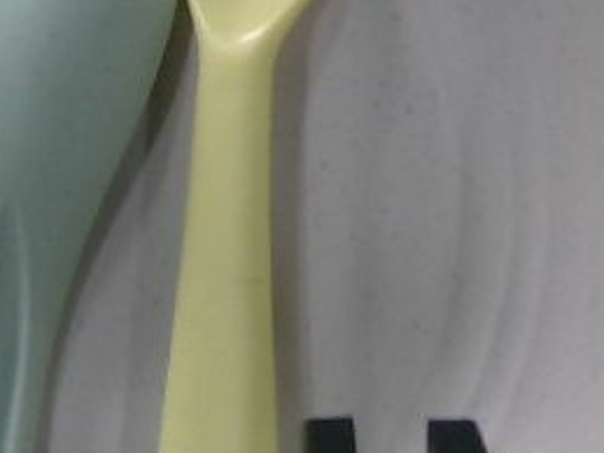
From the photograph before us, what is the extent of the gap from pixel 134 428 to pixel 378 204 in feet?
0.187

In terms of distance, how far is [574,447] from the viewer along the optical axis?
168 millimetres

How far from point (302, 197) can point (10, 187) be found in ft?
0.156

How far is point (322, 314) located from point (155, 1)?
59 millimetres

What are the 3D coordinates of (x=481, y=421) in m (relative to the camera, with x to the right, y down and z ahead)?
(0.029, 0.031, 0.181)

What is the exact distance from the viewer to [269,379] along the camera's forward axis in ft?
0.605

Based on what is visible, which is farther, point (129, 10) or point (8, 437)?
point (8, 437)

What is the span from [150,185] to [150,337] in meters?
0.026

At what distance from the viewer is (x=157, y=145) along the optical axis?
0.183 metres

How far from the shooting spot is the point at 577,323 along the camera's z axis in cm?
17.0

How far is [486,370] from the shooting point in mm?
182

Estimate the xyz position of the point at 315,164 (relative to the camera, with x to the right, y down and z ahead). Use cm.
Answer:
(0.2, -1.0, 18.2)

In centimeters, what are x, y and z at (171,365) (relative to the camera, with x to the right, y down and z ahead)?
(-2.2, 2.3, 18.4)

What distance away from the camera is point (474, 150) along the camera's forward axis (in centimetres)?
17.8

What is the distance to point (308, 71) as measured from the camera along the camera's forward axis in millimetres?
178

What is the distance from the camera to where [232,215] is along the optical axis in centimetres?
17.7

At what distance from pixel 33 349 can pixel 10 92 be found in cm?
4.4

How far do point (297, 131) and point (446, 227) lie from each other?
3.0cm

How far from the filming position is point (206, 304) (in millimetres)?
180
